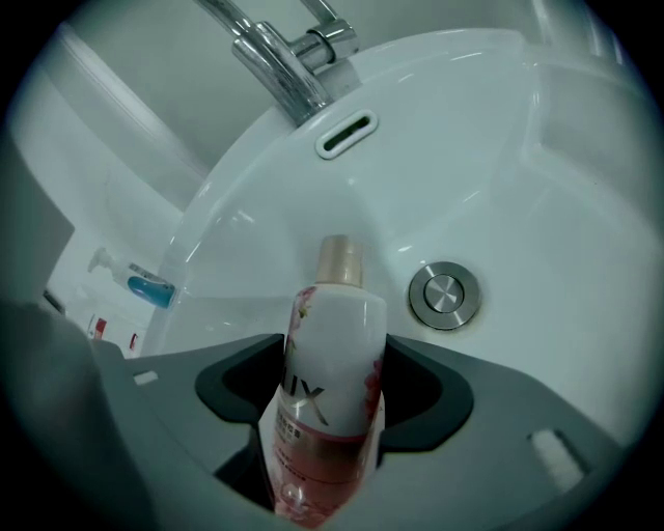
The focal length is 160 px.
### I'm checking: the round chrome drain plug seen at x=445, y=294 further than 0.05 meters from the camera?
Yes

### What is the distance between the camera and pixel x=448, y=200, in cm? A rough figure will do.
13 centimeters

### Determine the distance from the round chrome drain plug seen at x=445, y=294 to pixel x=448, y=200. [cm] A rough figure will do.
9 centimeters

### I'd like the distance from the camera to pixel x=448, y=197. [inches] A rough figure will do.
5 inches

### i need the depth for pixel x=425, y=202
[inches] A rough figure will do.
5 inches

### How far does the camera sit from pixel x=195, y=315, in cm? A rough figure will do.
18 centimeters

